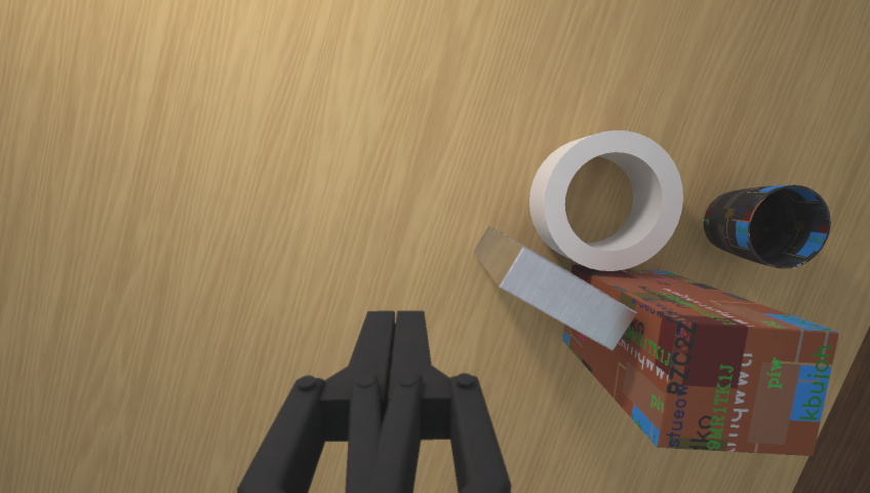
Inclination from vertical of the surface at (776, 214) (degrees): 7°
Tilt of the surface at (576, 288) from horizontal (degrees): 0°
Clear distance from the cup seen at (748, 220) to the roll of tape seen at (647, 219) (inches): 1.8 inches
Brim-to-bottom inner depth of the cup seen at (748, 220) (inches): 2.3 inches
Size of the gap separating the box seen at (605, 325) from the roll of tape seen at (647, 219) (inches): 0.4 inches
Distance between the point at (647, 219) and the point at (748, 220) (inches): 2.7 inches
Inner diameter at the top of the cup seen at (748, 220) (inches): 2.4 inches
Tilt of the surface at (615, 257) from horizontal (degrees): 0°
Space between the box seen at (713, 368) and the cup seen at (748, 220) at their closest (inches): 1.6 inches
